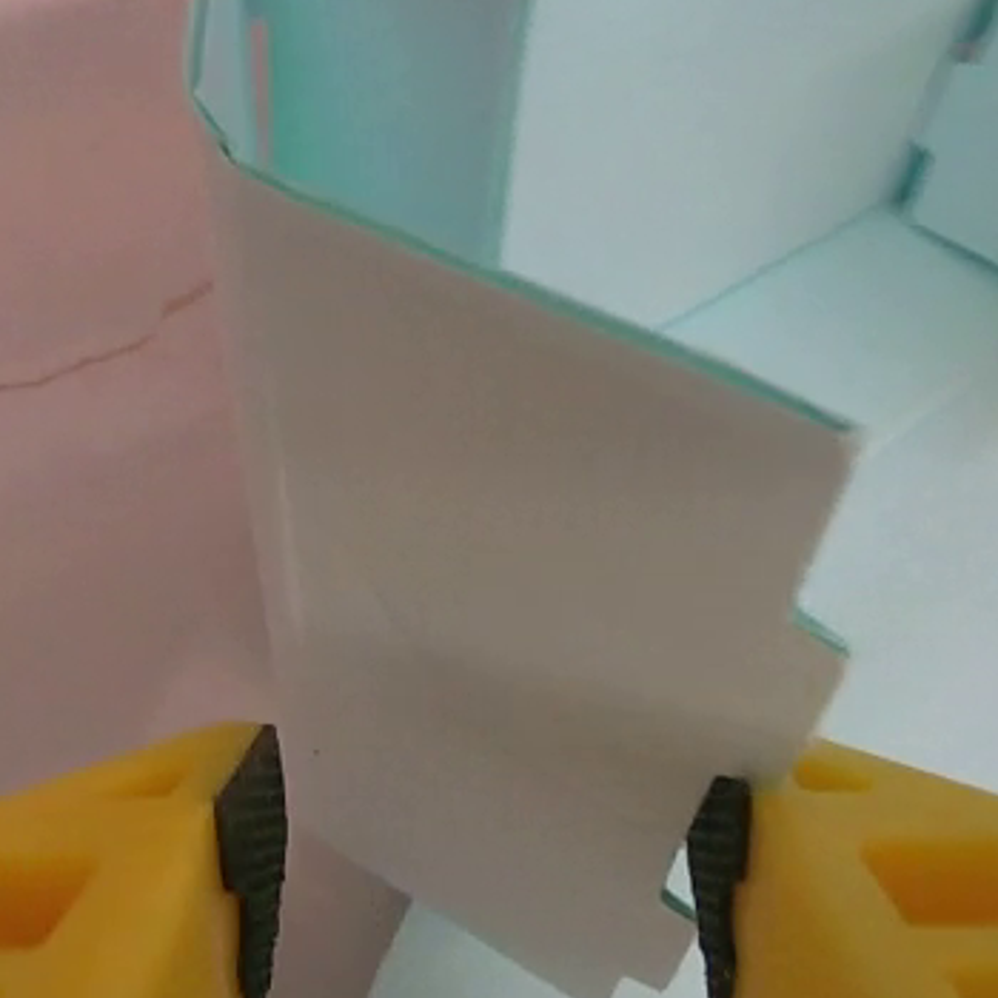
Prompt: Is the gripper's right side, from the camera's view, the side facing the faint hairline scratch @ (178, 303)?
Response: no

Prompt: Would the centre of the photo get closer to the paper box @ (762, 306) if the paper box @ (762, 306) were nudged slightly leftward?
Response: yes

